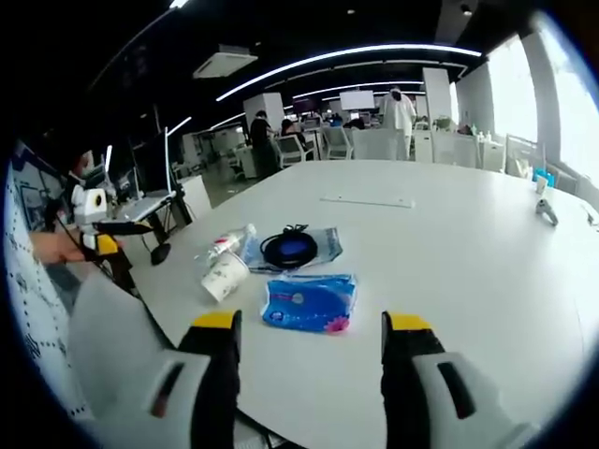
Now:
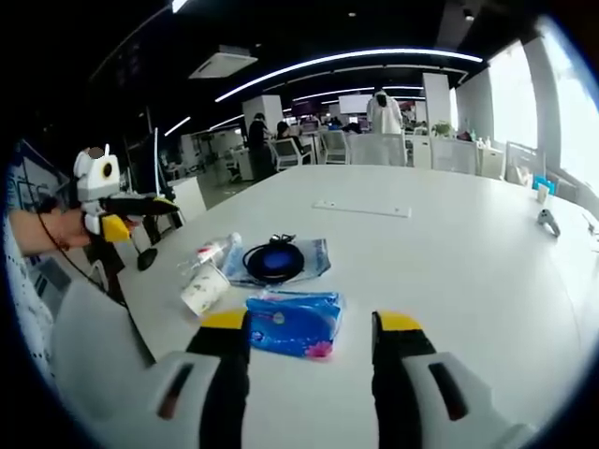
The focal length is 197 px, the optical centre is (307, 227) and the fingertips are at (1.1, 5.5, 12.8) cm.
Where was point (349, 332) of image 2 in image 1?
[363, 307]
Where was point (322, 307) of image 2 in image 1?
[337, 286]
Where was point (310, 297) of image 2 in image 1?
[325, 279]
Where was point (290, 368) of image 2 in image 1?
[309, 342]
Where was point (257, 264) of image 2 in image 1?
[273, 252]
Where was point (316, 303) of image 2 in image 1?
[332, 284]
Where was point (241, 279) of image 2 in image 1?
[259, 266]
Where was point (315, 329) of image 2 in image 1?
[332, 306]
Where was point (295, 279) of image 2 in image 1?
[310, 264]
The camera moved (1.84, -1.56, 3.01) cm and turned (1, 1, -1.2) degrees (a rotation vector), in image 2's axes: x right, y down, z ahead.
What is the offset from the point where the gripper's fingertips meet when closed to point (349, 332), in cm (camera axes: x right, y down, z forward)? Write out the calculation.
Match in image 1: (363, 307)
Lens distortion: too large to triangulate
Estimated depth ≈ 23.4 cm
Right of the camera ≈ 5.5 cm
Down from the camera ≈ 14.1 cm
Offset = (right, down, depth) - fingertips = (5.5, 14.1, 23.4) - (1.1, 5.5, 12.8) = (4.4, 8.6, 10.6) cm
Between the fingers? no
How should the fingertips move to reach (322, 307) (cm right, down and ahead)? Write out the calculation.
Match in image 1: (337, 286)
Lens distortion: too large to triangulate
Estimated depth ≈ 24.4 cm
Right of the camera ≈ 1.9 cm
Down from the camera ≈ 10.5 cm
Offset = (right, down, depth) - fingertips = (1.9, 10.5, 24.4) - (1.1, 5.5, 12.8) = (0.8, 5.0, 11.6) cm
Between the fingers? no
